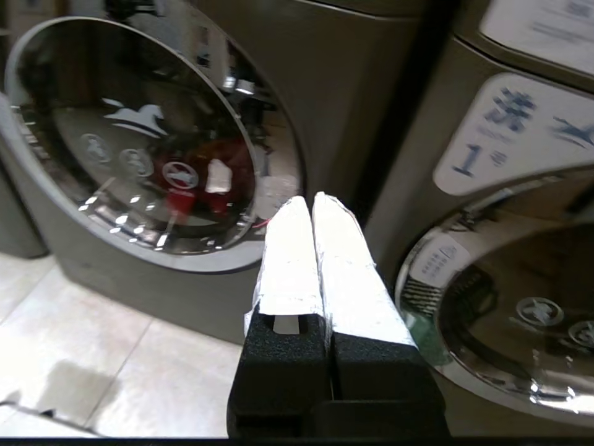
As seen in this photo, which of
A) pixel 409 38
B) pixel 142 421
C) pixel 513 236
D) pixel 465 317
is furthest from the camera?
pixel 142 421

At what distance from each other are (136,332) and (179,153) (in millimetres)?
635

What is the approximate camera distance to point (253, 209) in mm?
649

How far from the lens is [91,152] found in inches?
26.17

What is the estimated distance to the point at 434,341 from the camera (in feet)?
2.257

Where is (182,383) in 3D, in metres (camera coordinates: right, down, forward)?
(-0.286, 0.401, 0.984)

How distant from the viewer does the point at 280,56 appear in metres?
0.437

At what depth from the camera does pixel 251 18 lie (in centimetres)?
41.1

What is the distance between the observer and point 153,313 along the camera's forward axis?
3.461ft

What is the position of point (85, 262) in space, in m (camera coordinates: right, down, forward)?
(-0.527, 0.099, 0.967)

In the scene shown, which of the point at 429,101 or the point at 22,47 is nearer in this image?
the point at 429,101

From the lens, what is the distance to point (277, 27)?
41.2 cm

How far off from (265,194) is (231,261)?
8.27 inches

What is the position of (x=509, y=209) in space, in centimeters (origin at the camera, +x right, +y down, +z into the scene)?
(23.8, -1.5, 46.0)

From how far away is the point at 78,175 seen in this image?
0.731 m

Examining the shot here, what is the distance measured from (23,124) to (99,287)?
0.524 metres

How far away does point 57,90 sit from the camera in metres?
0.583

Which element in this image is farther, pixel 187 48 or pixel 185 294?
pixel 185 294

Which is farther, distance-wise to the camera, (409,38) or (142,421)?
(142,421)

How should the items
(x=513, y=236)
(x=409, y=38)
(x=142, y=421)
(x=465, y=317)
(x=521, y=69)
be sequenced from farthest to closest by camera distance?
(x=142, y=421), (x=465, y=317), (x=513, y=236), (x=409, y=38), (x=521, y=69)

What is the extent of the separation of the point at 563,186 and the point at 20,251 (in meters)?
1.244

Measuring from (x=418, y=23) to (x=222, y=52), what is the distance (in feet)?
0.698

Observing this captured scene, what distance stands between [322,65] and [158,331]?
0.872 meters
